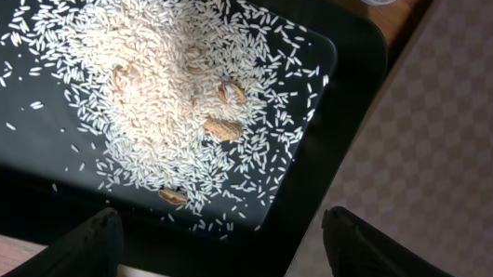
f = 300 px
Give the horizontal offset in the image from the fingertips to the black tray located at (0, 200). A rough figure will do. left by 5 in
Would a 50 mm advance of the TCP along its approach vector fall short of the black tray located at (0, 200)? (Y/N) Y
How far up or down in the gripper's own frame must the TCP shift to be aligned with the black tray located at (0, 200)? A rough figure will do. down by 2 in
